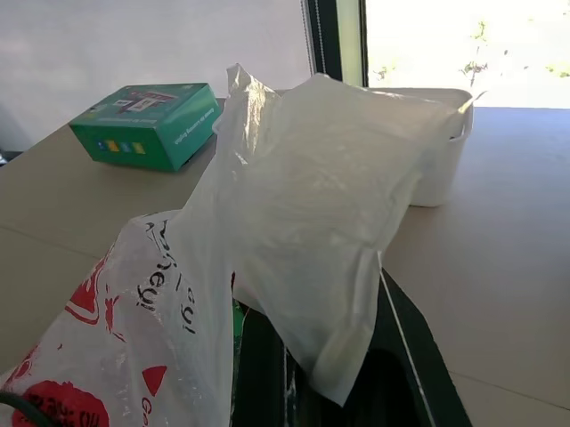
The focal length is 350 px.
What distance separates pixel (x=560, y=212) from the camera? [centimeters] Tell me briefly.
Its depth is about 32.2 cm.
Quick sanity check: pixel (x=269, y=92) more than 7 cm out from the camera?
yes
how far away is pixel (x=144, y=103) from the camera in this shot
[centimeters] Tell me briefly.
I'd estimate 51.7 cm.
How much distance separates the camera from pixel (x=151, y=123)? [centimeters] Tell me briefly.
Depth: 46.1 cm.
